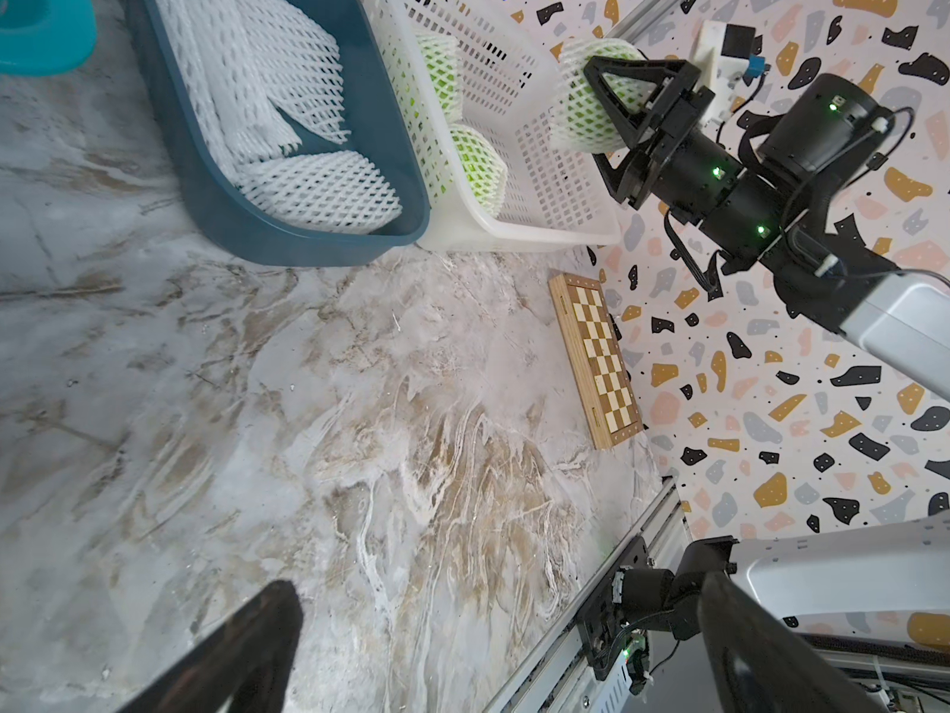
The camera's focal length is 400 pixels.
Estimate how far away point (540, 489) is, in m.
0.45
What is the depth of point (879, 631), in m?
0.62
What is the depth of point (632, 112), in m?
0.32
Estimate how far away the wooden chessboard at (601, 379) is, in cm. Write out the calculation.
True size ≈ 23.5 cm
Edge pixels: (571, 274), (620, 441)
Apparent size = √((620 − 571)² + (441 − 274)²) = 174 px
Distance from the camera = focal length × true size / apparent size = 400 × 23.5 / 174 = 54.0 cm
